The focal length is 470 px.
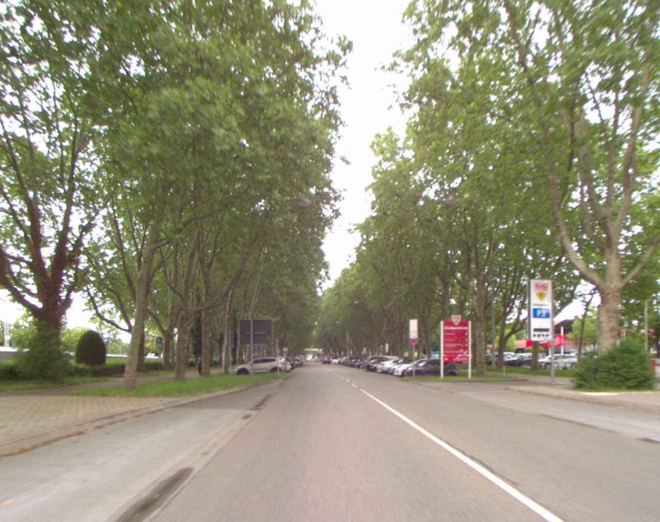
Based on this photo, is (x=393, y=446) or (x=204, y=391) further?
(x=204, y=391)

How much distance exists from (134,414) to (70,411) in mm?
1882

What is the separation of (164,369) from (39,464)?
39587 millimetres

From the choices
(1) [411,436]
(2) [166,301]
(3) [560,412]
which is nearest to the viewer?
(1) [411,436]

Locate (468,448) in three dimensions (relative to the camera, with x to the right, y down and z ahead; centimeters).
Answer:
(239, 320, 773)

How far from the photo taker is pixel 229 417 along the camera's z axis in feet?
41.5

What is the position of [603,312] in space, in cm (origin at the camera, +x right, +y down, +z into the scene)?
(1056, 204, 1850)

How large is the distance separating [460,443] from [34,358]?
21921 millimetres

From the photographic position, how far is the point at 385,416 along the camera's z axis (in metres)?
11.9

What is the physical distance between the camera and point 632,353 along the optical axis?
17668mm

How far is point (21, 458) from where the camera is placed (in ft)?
23.7

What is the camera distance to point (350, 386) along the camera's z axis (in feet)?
75.2

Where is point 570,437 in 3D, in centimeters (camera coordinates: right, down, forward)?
(487, 355, 916)

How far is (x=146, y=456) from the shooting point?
759cm

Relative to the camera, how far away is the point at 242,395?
19600 mm

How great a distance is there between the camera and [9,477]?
615 centimetres

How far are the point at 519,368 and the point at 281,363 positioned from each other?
21.8m

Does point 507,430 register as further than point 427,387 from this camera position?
No

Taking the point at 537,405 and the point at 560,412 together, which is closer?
the point at 560,412

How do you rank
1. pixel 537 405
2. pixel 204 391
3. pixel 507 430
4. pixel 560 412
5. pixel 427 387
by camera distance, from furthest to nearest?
1. pixel 427 387
2. pixel 204 391
3. pixel 537 405
4. pixel 560 412
5. pixel 507 430

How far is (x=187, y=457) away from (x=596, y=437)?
8.00m

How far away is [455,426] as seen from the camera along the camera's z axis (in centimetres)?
1024

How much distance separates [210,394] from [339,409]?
21.0 feet
